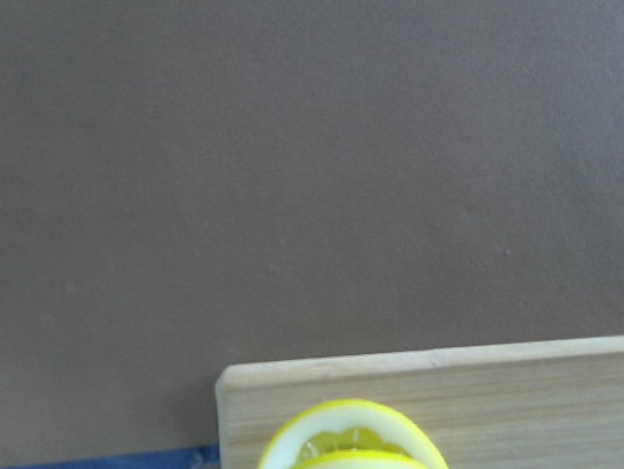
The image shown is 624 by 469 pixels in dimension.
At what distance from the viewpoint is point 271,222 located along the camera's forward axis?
0.577ft

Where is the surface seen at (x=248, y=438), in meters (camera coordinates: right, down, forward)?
(-0.018, 0.059, 0.157)

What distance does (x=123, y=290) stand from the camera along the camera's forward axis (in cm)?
17.4

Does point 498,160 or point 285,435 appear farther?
point 498,160

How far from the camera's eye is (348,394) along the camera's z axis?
0.517ft

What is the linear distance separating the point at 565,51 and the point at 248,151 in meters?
0.111

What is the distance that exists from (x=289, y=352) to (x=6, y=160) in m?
0.111

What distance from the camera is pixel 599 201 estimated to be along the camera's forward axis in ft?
0.586

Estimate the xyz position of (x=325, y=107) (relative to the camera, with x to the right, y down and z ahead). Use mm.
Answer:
(4, -42, 177)

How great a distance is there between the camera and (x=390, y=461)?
0.127 m

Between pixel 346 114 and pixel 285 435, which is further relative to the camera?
pixel 346 114

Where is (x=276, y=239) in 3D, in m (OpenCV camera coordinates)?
(-0.012, 0.002, 0.176)

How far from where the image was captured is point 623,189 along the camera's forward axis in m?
0.179

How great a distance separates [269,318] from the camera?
17.5cm

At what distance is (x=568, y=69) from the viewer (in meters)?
0.179

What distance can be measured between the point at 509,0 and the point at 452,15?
0.020 metres

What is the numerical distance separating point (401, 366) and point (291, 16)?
0.385ft

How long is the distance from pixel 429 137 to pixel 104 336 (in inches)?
4.90

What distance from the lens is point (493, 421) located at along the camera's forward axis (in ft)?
0.518

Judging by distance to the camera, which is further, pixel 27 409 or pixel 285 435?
pixel 27 409
